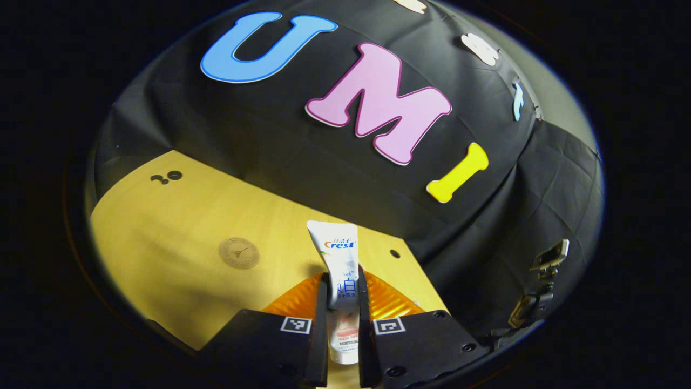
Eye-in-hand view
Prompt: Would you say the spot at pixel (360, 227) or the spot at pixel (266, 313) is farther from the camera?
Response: spot at pixel (360, 227)

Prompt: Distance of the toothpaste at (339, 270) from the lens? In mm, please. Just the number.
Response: 118

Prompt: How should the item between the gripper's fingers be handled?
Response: Grip it gently but securely so it doesn't get squeezed hard or slip out.

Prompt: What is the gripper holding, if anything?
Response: A white Crest toothpaste tube

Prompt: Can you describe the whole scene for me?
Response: A wide, round camera view shows a gripper with black fingers and orange parts over a light wooden surface, with a toothpaste tube between its fingers. Behind it is a dark cloth backdrop with large colourful letters, including a blue U, a pink M and a yellow I. The corners of the picture are black.

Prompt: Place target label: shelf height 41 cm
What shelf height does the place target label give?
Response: 41 cm

